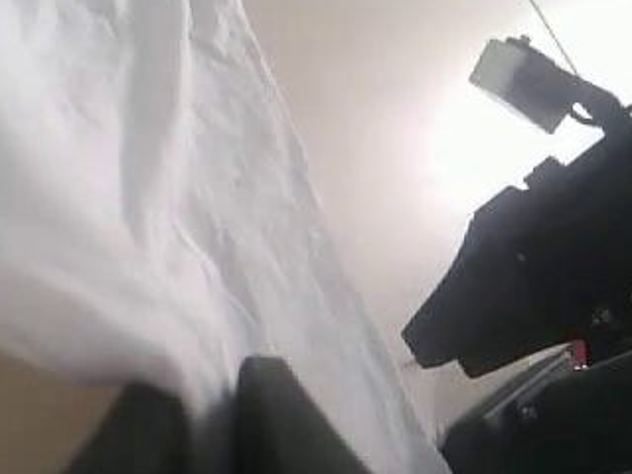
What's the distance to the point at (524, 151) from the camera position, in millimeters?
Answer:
727mm
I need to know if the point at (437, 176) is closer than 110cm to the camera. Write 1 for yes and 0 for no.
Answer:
1
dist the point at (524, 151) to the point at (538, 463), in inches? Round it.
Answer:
10in
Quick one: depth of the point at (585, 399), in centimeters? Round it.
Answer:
53cm
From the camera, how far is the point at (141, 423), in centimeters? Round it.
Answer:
9cm
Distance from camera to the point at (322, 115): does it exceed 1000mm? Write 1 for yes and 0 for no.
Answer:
0
